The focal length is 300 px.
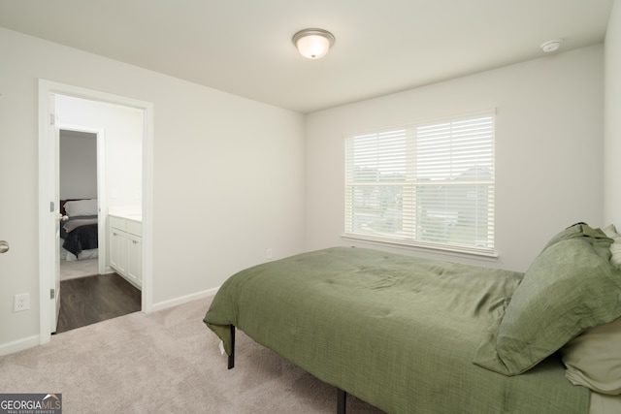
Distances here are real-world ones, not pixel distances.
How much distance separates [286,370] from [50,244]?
221 centimetres

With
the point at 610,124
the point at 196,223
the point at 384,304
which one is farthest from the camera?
the point at 196,223

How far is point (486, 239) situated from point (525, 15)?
1.95m

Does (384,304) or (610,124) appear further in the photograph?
(610,124)

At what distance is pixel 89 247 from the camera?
17.8 ft

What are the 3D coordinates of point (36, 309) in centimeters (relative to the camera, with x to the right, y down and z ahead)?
(-222, 83, 242)

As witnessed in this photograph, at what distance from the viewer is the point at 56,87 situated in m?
2.46

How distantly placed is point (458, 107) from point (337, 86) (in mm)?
1321

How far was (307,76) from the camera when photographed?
310 cm

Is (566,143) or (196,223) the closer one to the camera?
(566,143)

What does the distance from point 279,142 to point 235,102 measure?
0.84 m

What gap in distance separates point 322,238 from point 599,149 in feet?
10.3

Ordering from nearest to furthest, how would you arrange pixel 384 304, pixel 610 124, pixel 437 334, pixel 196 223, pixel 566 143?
1. pixel 437 334
2. pixel 384 304
3. pixel 610 124
4. pixel 566 143
5. pixel 196 223

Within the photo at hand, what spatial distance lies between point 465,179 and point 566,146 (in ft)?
2.77

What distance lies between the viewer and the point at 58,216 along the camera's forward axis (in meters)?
2.78

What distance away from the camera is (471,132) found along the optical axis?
3.10 meters

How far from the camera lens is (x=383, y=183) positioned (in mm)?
3832

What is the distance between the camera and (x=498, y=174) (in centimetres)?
293

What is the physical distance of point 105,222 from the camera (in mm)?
4543

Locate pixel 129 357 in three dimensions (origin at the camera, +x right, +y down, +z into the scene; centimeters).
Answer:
(-136, 113, 224)

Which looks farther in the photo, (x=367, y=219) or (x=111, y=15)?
(x=367, y=219)

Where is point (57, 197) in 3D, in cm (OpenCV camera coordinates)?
(-230, -9, 272)

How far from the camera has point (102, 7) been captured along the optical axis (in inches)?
78.0
